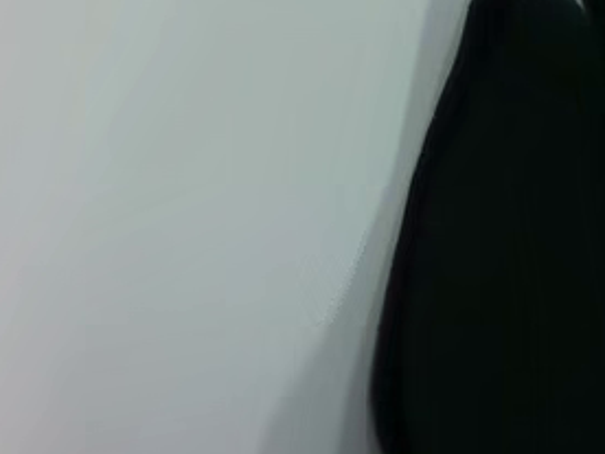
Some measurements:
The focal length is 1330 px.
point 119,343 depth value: 18 cm.
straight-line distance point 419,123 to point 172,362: 6 cm.
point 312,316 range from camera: 20 cm.
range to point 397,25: 22 cm.
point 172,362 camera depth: 18 cm.
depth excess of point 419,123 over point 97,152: 4 cm.
